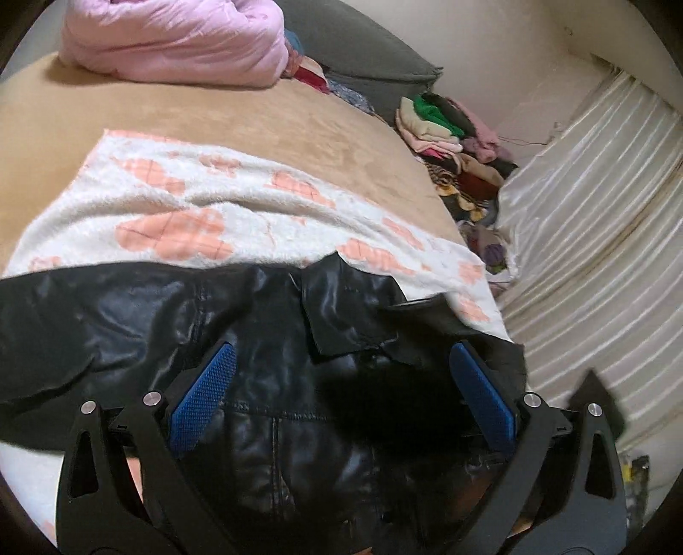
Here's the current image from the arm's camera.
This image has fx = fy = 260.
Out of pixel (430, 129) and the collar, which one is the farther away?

Pixel (430, 129)

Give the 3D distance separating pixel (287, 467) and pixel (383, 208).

59.5 centimetres

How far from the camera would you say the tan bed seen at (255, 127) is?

54.1 centimetres

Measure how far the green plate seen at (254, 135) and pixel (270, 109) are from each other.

No green plate in this image

